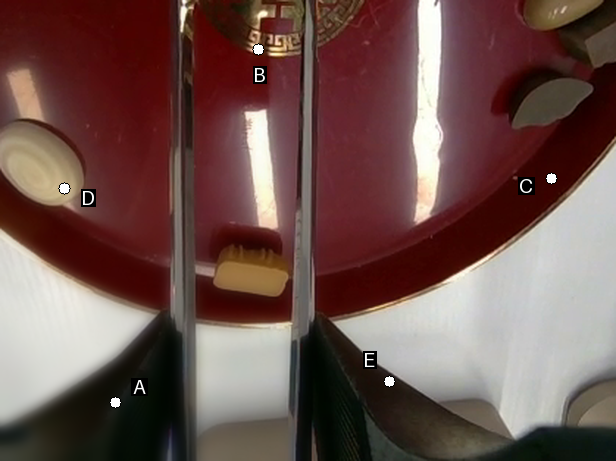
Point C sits 26 cm from the camera.
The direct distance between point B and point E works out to 16 cm.
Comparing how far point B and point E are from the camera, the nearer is point E.
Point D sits 23 cm from the camera.
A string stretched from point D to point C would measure 21 cm.
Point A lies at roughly 8 cm from the camera.
